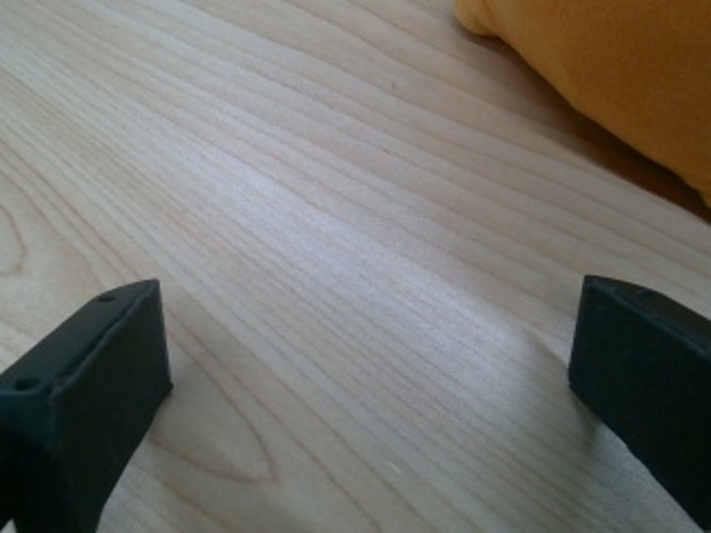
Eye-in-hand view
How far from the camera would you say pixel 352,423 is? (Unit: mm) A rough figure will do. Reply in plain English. The depth of pixel 352,423 is 98 millimeters.
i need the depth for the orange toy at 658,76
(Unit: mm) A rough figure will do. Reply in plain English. The orange toy at 658,76 has a depth from the camera of 107 millimeters.
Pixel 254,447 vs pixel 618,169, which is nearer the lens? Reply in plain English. Weighing pixel 254,447 against pixel 618,169 for camera distance, the nearer is pixel 254,447.
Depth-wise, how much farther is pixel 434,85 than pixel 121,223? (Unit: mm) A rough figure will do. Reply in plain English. The range offset of pixel 434,85 beyond pixel 121,223 is 29 millimeters.
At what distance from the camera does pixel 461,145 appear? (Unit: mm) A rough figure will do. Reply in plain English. Measured from the camera, pixel 461,145 is 135 millimeters away.
